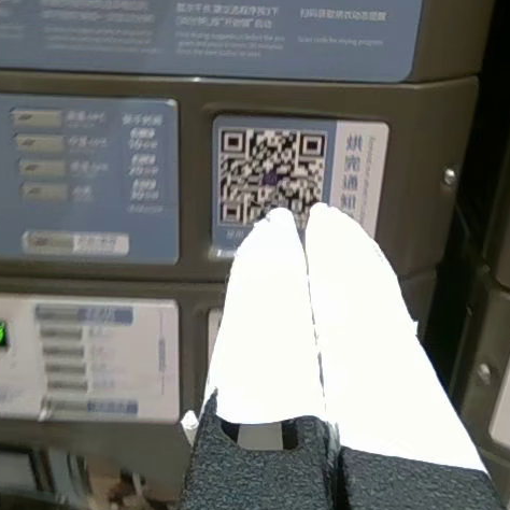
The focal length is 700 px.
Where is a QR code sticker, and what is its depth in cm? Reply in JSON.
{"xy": [272, 169], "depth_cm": 40.7}
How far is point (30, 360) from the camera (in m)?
0.476
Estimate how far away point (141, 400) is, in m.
0.494
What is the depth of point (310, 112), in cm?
38.7
